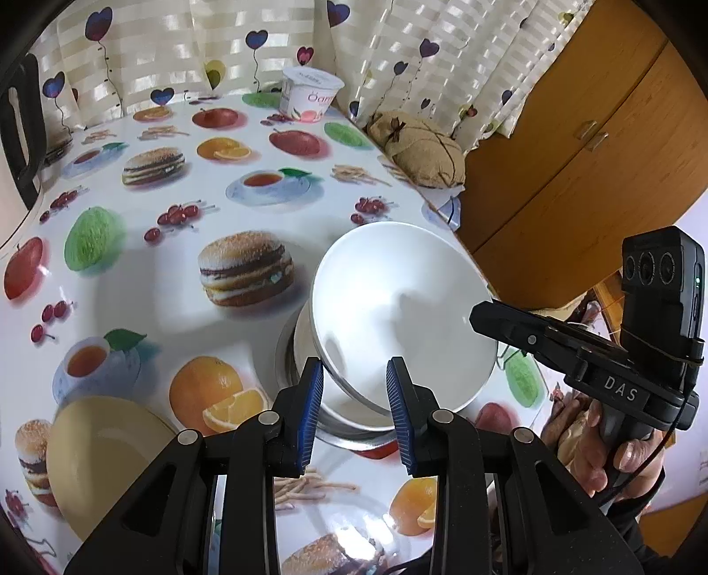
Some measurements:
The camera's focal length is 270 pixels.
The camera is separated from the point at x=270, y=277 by 25.7 cm.
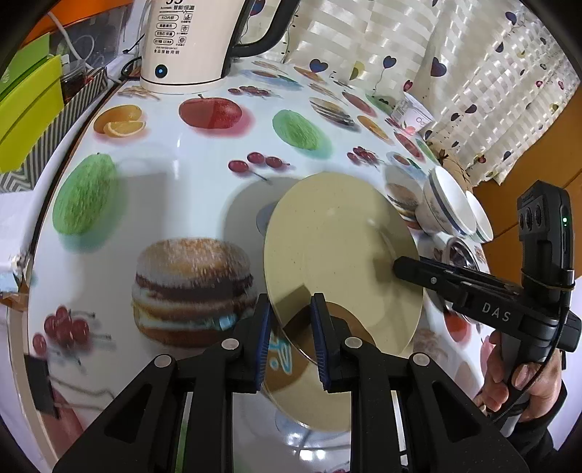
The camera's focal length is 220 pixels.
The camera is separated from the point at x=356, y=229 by 17.2 cm.
